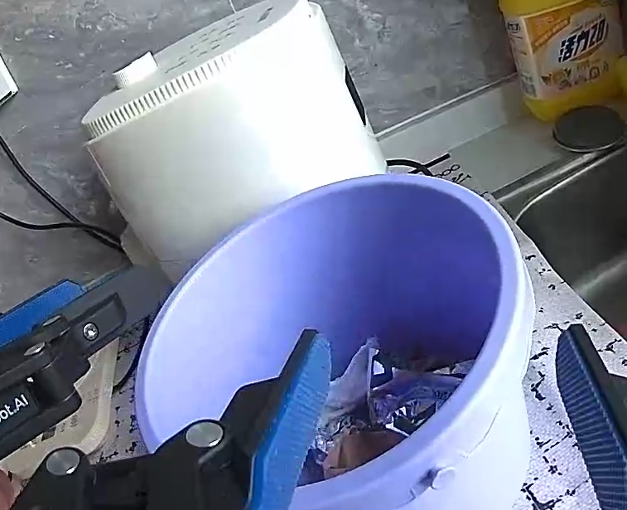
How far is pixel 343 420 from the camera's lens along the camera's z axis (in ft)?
1.057

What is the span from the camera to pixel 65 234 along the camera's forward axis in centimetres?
58.7

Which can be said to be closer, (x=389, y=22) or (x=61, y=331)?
(x=61, y=331)

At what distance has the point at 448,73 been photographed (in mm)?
552

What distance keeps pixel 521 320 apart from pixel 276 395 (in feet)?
0.353

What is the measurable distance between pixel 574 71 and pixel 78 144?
1.864 feet

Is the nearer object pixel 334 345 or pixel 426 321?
pixel 426 321

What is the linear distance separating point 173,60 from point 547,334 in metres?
0.352

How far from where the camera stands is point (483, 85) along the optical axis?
56.5cm

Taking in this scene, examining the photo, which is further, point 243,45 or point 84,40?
point 84,40

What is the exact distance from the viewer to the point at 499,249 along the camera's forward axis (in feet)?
0.654

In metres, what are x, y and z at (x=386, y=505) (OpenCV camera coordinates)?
(0.020, 0.085, 0.156)

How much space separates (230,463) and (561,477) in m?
0.259

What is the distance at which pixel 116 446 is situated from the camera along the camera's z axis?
1.513 feet

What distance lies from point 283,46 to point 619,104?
1.366ft

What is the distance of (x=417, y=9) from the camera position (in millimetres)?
506

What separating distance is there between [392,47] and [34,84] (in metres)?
0.410

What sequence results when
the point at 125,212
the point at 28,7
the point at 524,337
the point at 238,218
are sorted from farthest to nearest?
the point at 28,7
the point at 125,212
the point at 238,218
the point at 524,337

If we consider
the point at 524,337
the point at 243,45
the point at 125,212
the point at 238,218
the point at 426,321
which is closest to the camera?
the point at 524,337

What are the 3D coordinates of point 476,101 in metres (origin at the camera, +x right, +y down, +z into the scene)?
(0.191, -0.183, 0.565)

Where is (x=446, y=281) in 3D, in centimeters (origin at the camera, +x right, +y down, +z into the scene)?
(7.6, 1.6, 28.5)

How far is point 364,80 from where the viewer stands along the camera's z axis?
1.786 ft

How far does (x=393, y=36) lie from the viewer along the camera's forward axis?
0.520 meters
